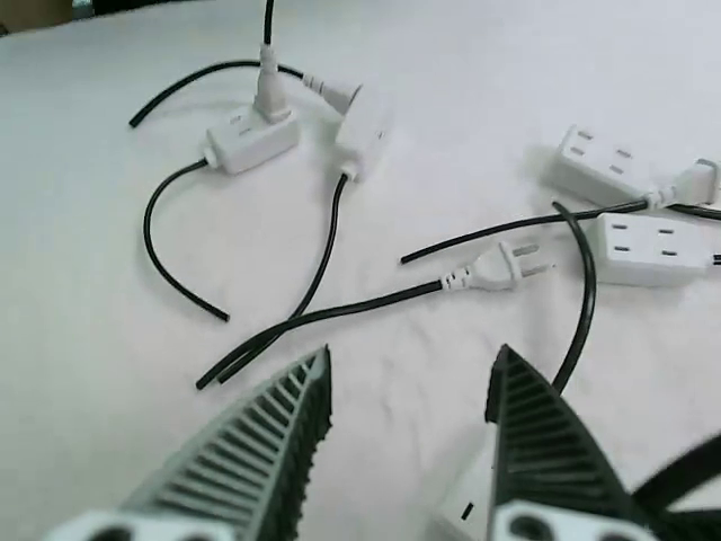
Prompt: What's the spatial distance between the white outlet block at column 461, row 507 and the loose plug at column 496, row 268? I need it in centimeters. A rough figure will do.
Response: 11 cm

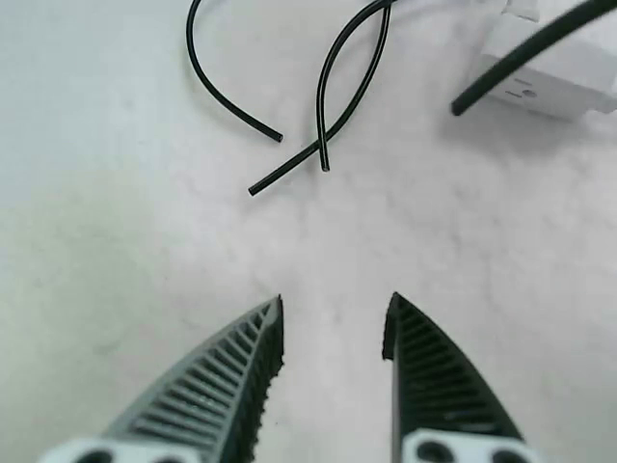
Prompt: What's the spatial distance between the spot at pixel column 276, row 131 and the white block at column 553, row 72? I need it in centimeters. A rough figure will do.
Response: 12 cm

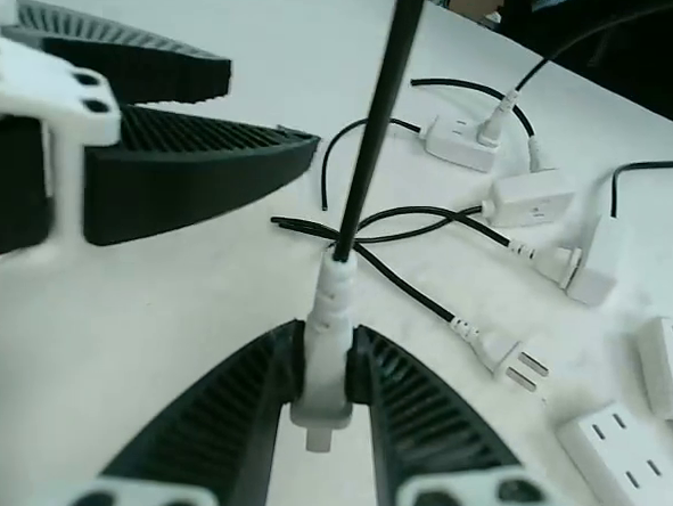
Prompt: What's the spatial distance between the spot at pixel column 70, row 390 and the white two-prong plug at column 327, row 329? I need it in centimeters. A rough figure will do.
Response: 19 cm

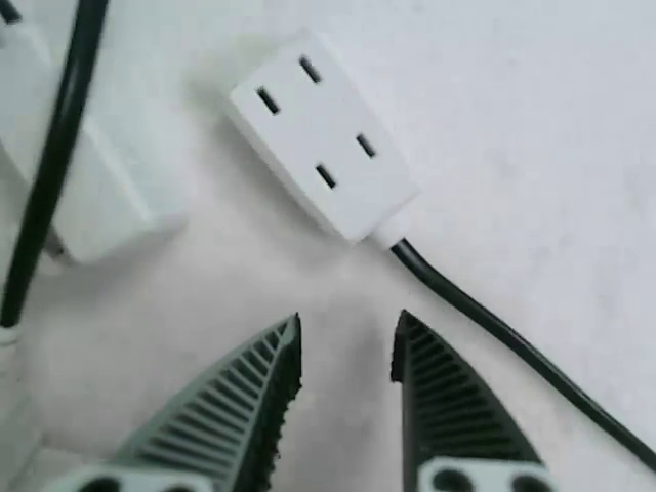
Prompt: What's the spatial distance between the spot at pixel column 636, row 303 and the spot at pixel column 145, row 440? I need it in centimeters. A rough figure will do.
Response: 14 cm

